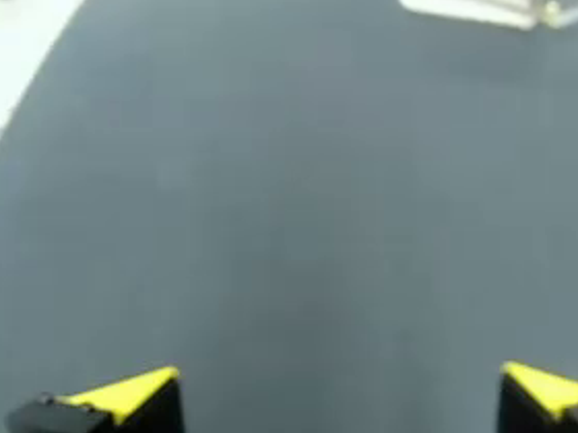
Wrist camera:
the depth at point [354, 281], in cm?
24.6 centimetres.
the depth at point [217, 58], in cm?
33.7 centimetres.
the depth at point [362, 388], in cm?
21.7 centimetres.
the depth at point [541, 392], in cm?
8.3 centimetres.
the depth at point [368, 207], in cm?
26.8 centimetres.
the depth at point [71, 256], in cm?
25.7 centimetres.
